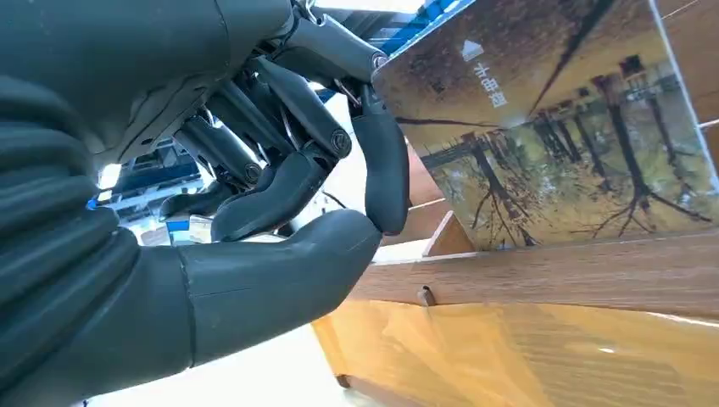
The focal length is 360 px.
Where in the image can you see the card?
[559, 127]

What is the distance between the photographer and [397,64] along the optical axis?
8.0 centimetres
